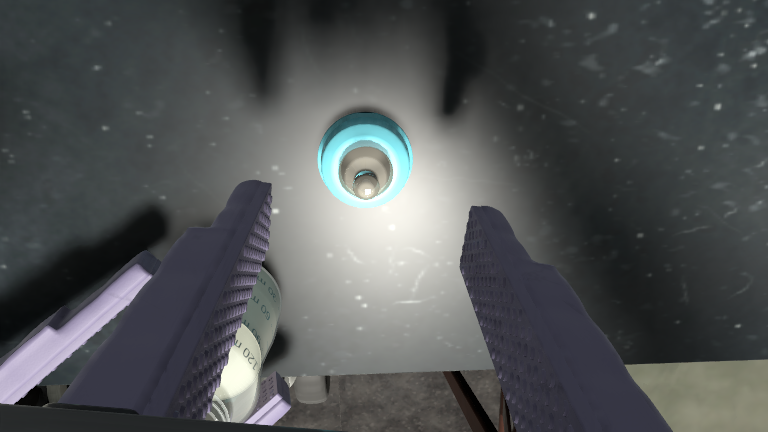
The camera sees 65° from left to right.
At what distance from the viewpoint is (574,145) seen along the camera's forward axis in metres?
0.29

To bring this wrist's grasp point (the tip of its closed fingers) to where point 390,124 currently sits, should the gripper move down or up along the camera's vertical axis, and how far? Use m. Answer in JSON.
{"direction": "up", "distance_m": 0.045}

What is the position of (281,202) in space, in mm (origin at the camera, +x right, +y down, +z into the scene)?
(-49, -6, 291)

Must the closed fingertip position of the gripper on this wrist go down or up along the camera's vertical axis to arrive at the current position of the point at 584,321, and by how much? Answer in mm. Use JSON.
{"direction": "down", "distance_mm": 20}

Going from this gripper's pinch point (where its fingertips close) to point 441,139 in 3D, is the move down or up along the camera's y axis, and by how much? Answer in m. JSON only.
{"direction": "up", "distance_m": 0.039}

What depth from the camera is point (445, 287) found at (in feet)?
1.02

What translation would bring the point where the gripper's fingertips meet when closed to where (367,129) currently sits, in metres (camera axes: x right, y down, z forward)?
(-0.002, -0.041, 0.055)

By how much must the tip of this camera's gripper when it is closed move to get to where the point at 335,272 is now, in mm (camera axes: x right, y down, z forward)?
(-19, 25, 97)

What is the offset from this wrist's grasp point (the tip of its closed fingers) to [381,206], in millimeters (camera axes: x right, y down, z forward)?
(4, -8, 85)

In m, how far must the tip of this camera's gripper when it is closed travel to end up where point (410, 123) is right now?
0.09

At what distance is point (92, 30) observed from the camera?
0.26 metres

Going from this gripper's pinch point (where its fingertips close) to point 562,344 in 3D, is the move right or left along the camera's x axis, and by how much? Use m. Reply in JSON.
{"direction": "right", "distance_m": 0.042}

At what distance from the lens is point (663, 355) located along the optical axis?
0.33 m

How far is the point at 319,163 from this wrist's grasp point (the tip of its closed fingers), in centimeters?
8.2

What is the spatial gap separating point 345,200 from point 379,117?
4.1 centimetres

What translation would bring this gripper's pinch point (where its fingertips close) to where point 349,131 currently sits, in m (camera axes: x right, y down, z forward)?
(-0.010, -0.040, 0.055)

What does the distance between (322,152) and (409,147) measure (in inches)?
1.59

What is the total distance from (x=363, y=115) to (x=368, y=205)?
0.04 metres

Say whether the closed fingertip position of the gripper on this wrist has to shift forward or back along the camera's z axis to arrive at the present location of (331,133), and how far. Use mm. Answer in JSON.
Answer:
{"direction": "forward", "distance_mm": 65}

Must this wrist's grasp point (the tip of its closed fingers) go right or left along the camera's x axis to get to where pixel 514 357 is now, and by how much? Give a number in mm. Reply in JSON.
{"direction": "right", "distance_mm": 36}
